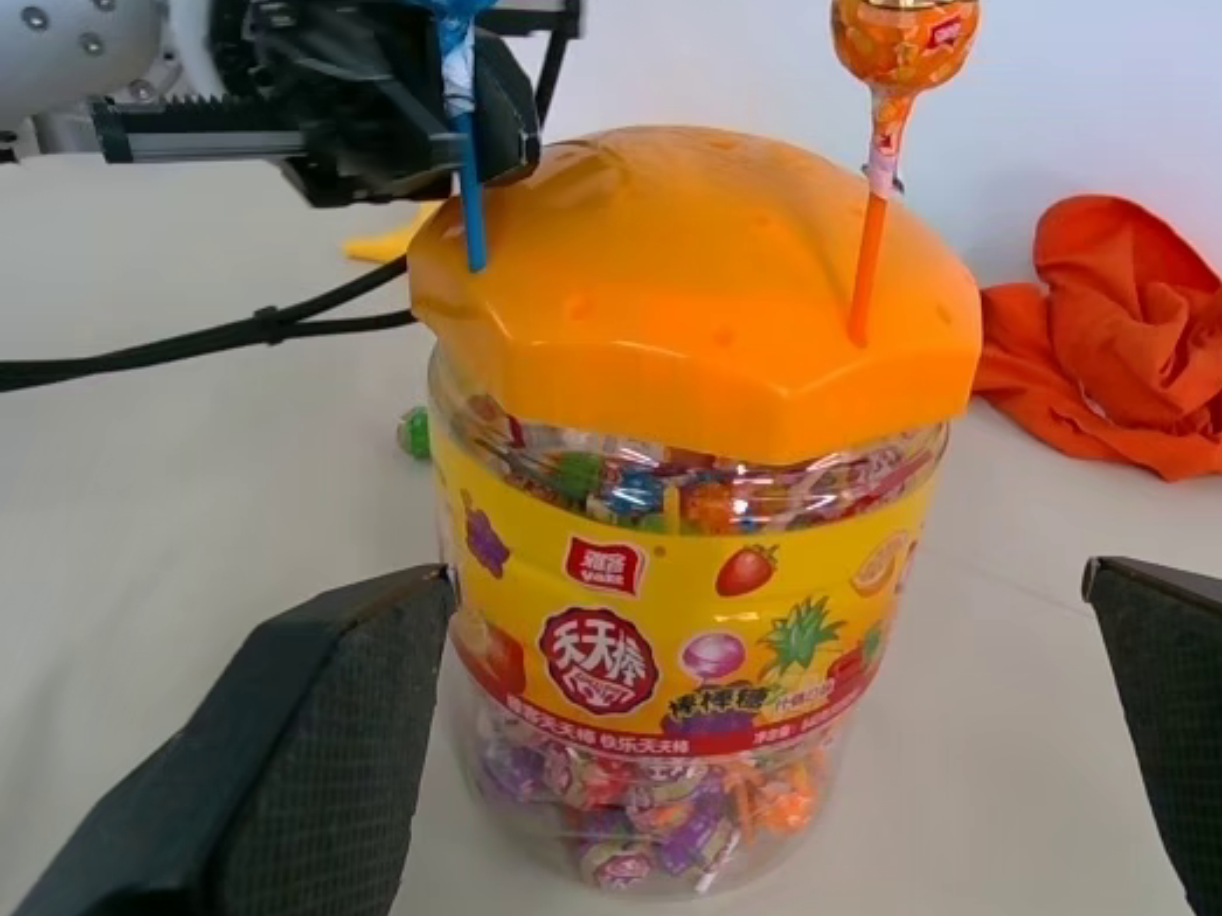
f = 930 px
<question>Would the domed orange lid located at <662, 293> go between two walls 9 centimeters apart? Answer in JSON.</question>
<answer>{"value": false}</answer>
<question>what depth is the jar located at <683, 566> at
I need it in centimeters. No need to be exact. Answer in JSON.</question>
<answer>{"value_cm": 21}</answer>
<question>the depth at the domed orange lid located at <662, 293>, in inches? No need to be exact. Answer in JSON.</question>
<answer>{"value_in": 7}</answer>
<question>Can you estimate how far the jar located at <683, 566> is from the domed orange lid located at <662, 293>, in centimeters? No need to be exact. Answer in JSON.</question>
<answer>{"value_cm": 6}</answer>
